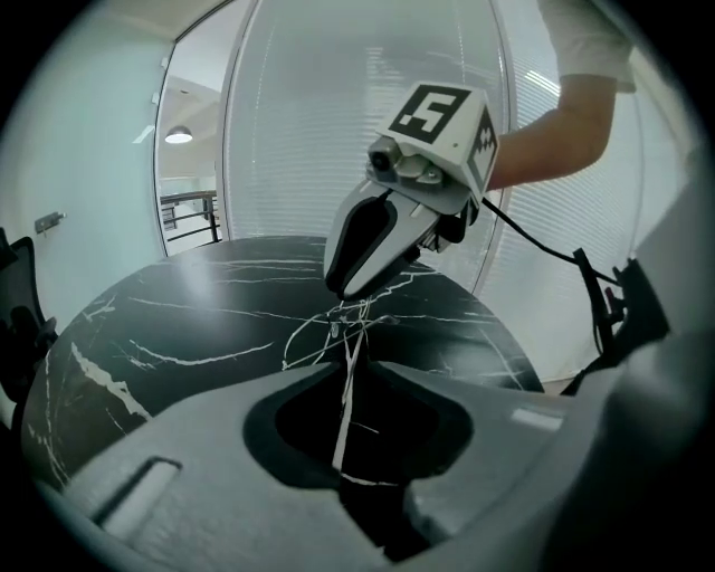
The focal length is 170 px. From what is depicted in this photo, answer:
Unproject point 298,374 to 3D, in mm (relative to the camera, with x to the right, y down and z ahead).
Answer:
(-31, 50, 81)

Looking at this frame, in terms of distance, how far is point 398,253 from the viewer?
126 millimetres

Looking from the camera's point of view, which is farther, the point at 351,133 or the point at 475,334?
the point at 351,133

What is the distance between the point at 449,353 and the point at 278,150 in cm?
77.9

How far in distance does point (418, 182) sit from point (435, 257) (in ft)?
1.710

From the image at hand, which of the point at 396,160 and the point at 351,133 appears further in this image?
the point at 351,133

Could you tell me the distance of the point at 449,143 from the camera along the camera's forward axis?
7.9cm

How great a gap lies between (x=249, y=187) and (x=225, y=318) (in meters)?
0.668

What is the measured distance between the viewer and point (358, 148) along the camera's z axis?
466 mm

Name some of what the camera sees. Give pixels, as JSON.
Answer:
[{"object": "thin glasses", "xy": [341, 325]}, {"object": "table", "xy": [168, 324]}]

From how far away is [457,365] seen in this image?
149mm

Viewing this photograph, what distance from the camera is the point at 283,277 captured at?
0.948ft

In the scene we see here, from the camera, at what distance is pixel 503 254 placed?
0.514 meters

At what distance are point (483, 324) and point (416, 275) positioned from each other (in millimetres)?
164

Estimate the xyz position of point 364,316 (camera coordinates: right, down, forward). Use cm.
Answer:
(1.1, 4.5, 21.3)

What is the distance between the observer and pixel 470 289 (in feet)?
1.972

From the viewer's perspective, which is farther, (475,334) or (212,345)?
(475,334)

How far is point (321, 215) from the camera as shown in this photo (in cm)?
58.7
